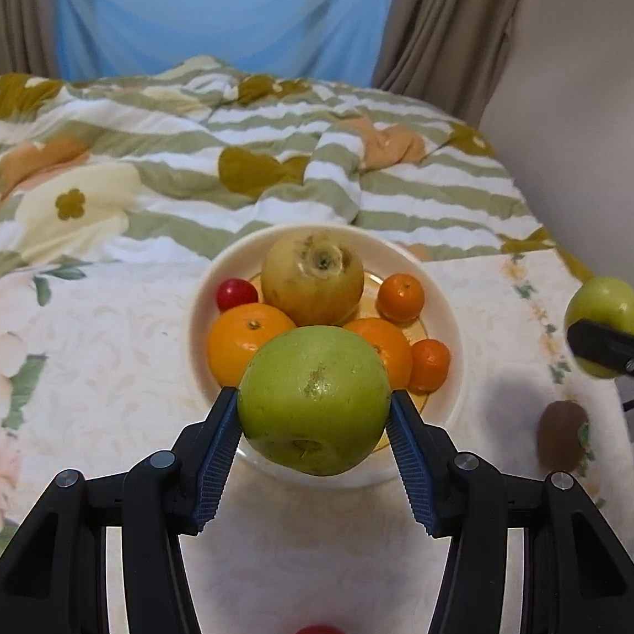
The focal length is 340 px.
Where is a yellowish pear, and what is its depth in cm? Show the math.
Pixel: (313, 278)
Opposite edges: (260, 280), (364, 277)
Size in the image = sqrt((364 - 260)**2 + (280 - 277)**2) = 104 px
Physical size ~ 6.9 cm
Depth = focal length * physical size / size in the image = 340 * 6.9 / 104 = 22.6 cm
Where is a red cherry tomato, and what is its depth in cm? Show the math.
Pixel: (237, 294)
Opposite edges: (215, 299), (254, 286)
Size in the image = sqrt((254 - 215)**2 + (299 - 286)**2) = 41 px
Physical size ~ 2.8 cm
Depth = focal length * physical size / size in the image = 340 * 2.8 / 41 = 23.2 cm
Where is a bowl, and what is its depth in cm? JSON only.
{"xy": [452, 324], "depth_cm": 24.6}
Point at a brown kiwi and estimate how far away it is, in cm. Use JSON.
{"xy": [564, 435], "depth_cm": 20.2}
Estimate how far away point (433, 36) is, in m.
0.89
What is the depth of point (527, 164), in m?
0.90
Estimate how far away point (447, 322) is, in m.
0.25
